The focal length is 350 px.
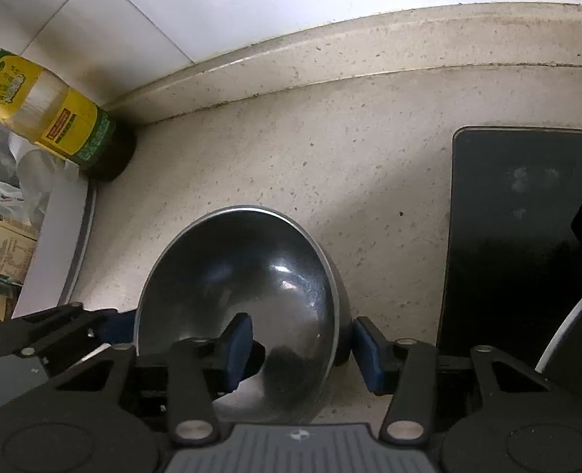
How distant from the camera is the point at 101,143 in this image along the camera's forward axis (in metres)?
0.325

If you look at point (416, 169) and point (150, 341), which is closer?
point (150, 341)

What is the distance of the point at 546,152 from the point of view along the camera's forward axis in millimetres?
167

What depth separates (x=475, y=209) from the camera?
0.580 feet

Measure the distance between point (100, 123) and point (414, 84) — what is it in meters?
0.293

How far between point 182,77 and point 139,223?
137mm

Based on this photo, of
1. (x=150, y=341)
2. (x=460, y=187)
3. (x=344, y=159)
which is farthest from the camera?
(x=344, y=159)

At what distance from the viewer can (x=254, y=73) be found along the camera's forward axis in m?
0.272

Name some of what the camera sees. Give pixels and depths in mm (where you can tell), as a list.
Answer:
- yellow-labelled oil bottle (31,93): 248 mm
- black glass cooktop (513,219)
- black bowl (243,281): 182 mm

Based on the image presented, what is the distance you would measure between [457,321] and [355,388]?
0.205ft

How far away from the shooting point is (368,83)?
24.9 cm

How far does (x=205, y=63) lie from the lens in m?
0.283

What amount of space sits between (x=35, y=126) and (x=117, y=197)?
11.7 cm

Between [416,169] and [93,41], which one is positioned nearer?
[416,169]

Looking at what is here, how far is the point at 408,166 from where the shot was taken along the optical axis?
0.686 ft

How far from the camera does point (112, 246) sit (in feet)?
1.051

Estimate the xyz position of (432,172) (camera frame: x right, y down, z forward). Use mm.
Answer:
(83, -38, 201)

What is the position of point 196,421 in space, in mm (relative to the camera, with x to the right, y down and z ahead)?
(-18, 34, 60)
